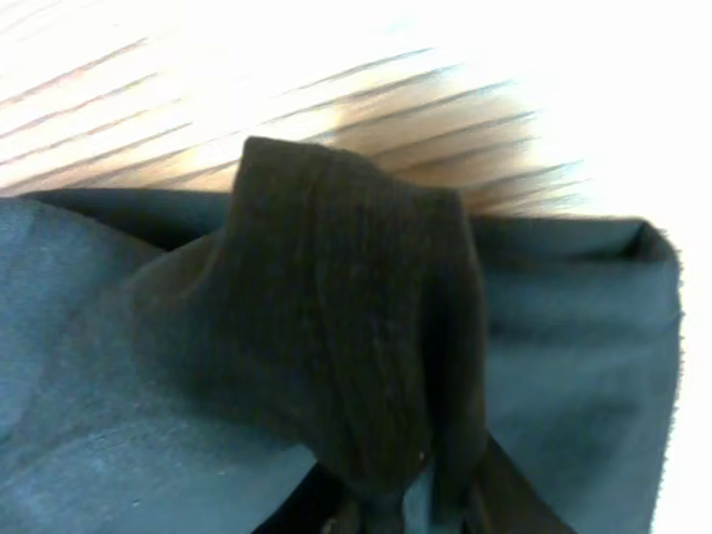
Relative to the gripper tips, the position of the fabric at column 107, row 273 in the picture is higher.
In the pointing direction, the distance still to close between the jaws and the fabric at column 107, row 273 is 0.049 m.
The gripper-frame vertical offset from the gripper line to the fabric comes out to 0.013 m up.
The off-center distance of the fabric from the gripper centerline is 0.087 m left.
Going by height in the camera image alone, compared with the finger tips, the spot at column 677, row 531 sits lower.
